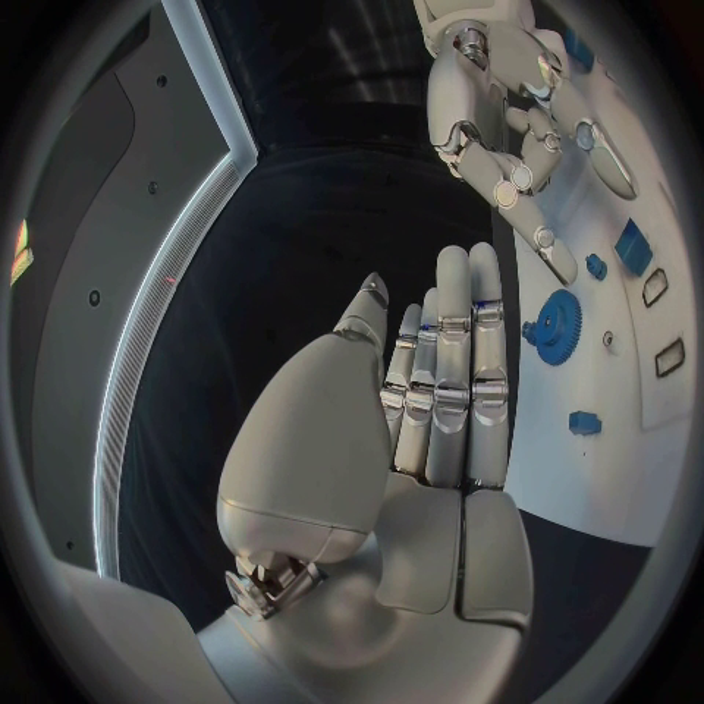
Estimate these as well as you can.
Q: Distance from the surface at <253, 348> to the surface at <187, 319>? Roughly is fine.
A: That's roughly 55 centimetres.
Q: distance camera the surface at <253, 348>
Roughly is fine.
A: Approximately 71 centimetres.
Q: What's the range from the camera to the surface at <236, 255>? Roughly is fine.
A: I'd estimate 89 centimetres.
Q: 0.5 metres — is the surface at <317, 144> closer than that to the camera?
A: no
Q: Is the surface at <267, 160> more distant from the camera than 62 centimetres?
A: yes
